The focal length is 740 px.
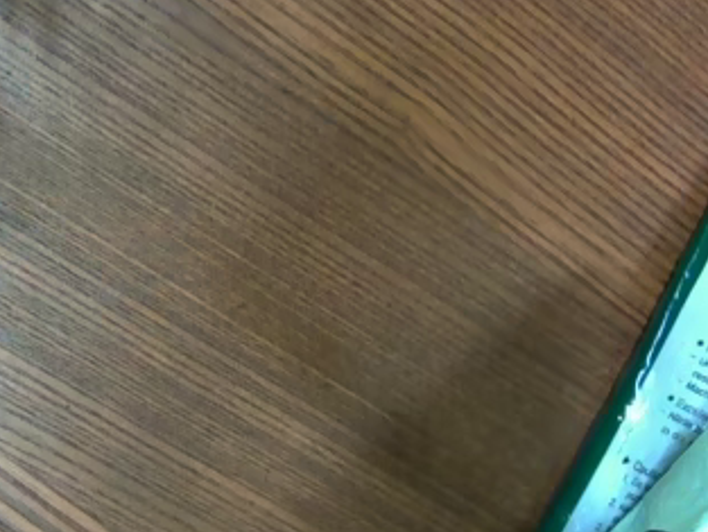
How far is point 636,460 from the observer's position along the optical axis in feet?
0.635

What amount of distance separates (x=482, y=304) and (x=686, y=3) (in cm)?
8.9

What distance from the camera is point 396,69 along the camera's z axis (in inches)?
7.36

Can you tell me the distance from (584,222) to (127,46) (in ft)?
0.400

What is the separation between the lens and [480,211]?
192mm

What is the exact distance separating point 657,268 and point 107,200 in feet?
0.460

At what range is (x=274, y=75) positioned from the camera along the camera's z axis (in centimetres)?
18.2

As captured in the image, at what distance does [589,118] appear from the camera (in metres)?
0.195

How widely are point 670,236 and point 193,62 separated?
0.419 feet

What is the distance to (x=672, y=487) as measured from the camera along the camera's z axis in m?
0.182

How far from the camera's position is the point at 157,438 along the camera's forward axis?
0.591ft

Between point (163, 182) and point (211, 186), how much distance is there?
1.2cm

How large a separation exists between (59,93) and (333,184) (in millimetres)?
71

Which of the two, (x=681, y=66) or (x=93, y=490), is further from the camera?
(x=681, y=66)

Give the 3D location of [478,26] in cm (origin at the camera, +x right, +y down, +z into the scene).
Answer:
(2.9, -5.8, 19.0)

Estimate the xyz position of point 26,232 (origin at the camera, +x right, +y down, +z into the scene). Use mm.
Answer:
(-81, -9, 173)

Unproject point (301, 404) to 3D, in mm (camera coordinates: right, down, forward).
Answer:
(-14, 35, 186)

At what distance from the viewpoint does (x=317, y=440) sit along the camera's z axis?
0.613 feet

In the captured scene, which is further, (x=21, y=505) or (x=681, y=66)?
(x=681, y=66)

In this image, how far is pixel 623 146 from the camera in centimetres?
19.7
